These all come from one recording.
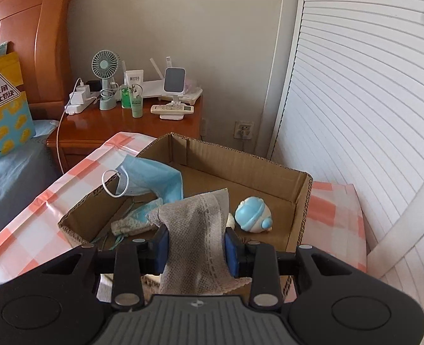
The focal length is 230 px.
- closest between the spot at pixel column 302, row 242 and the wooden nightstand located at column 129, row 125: spot at pixel column 302, row 242
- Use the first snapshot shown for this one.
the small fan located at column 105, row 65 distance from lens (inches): 27.0
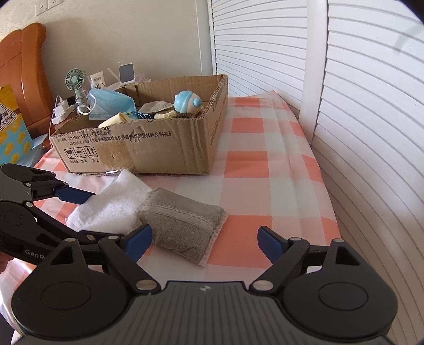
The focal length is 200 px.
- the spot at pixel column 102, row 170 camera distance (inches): 10.5
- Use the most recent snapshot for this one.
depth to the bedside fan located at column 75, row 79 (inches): 25.6
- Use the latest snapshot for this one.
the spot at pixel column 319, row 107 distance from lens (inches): 11.7
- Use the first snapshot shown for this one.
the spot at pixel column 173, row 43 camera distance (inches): 32.5
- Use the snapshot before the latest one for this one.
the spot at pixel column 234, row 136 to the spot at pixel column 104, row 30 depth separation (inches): 13.4
